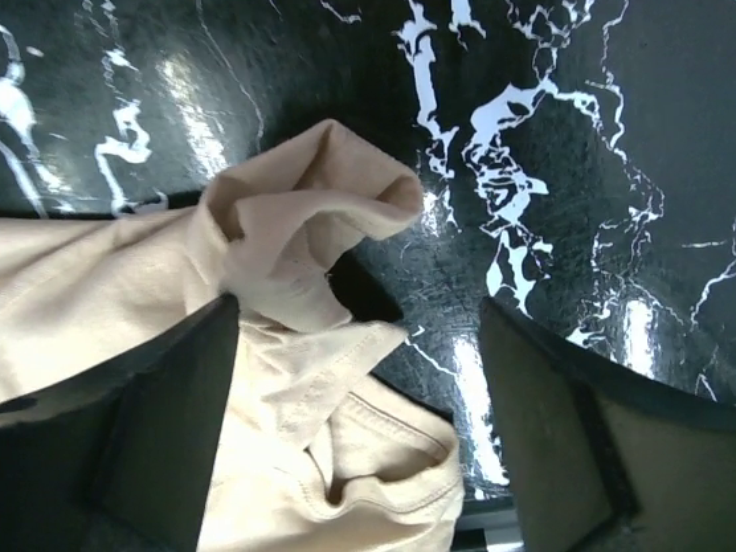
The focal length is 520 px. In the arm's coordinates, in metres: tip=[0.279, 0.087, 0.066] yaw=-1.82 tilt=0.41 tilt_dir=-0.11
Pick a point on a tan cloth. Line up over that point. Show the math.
Tan cloth: at (331, 465)
Going straight down, the gripper lands at: (362, 251)
Gap right in the image ≈ -0.018 m
Gap up in the image ≈ -0.133 m
Image right, in the arm's axes = (cos(yaw), sin(yaw)) = (cos(-1.82), sin(-1.82)) = (-0.247, -0.969)
Image up, in the arm's axes = (-sin(yaw), cos(yaw)) = (0.969, -0.247)
Move = gap right * image right + gap up * image up = -0.018 * (-0.247, -0.969) + (-0.133) * (0.969, -0.247) = (-0.124, 0.050) m
Target = tip + move = (0.279, 0.087) + (-0.124, 0.050) = (0.155, 0.137) m
Distance to move = sqrt((-0.124)^2 + 0.050^2) = 0.134 m
Lined up before moving (within 0.02 m)? 0.134 >= 0.02, so no
